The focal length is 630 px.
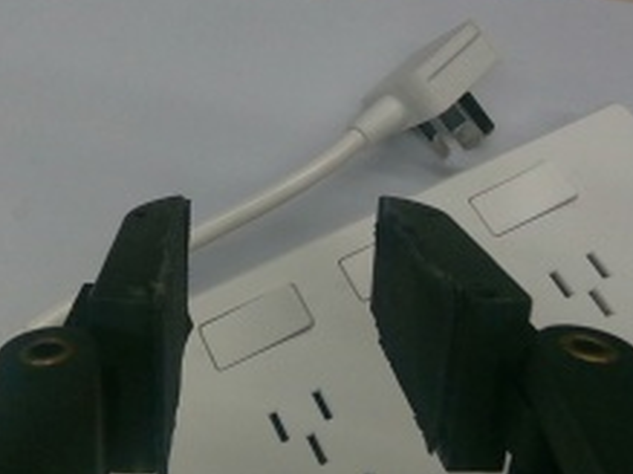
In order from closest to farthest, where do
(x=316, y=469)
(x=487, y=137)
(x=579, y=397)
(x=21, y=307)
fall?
(x=579, y=397), (x=316, y=469), (x=21, y=307), (x=487, y=137)

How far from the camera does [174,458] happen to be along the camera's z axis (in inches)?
6.29

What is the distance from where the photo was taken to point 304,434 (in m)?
0.165

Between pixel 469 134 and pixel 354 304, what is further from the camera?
pixel 469 134

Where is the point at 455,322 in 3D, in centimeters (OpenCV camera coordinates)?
(1.6, 1.0, 7.8)

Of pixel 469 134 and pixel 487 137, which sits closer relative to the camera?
pixel 469 134

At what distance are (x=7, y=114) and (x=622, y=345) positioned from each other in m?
0.219

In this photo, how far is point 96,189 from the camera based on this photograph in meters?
0.214

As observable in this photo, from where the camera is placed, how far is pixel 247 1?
0.250 m

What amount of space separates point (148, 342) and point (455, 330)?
0.036 meters

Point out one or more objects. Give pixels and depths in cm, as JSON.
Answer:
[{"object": "power strip", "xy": [628, 247], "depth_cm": 19.1}]

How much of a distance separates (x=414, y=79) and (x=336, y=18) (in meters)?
0.069

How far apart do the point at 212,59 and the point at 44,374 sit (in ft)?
0.634

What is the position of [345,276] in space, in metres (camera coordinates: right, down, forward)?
(0.007, 0.011, 0.181)

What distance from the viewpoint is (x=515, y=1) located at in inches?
10.10

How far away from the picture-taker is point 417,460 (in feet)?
0.542

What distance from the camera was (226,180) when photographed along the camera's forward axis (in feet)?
0.719

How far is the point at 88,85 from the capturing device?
23.0 cm
